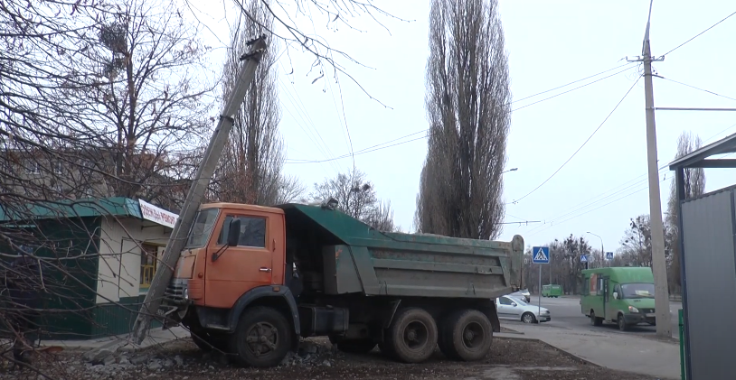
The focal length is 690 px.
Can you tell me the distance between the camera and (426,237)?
505 inches

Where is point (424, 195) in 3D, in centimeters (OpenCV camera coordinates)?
(254, 24, 3114)

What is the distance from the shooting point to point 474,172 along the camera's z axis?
26.4 m

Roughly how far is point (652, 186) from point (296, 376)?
1390cm

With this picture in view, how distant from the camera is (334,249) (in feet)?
38.9

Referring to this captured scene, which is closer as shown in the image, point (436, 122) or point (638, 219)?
point (436, 122)

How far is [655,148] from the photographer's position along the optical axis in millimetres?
20438

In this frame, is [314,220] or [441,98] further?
[441,98]

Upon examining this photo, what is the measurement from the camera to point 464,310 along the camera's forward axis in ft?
44.1

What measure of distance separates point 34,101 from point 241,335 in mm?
7062

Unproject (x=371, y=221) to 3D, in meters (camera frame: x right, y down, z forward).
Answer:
(0.22, 2.23, 48.75)

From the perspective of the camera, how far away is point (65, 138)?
4516mm

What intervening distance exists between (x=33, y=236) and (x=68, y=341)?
921 centimetres

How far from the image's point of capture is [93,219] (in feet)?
35.1

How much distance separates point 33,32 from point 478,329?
1055 cm

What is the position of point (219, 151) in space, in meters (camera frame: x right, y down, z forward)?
(-2.52, -0.66, 11.73)

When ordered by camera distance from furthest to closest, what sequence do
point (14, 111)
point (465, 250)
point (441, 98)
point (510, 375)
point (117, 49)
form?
1. point (441, 98)
2. point (465, 250)
3. point (510, 375)
4. point (117, 49)
5. point (14, 111)

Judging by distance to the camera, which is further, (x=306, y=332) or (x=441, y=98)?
(x=441, y=98)

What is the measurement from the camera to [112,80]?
4980 millimetres

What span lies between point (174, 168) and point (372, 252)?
4.13 meters

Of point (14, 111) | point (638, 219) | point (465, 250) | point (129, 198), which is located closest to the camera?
point (14, 111)

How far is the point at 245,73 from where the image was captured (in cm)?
1202

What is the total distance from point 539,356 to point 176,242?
24.2ft
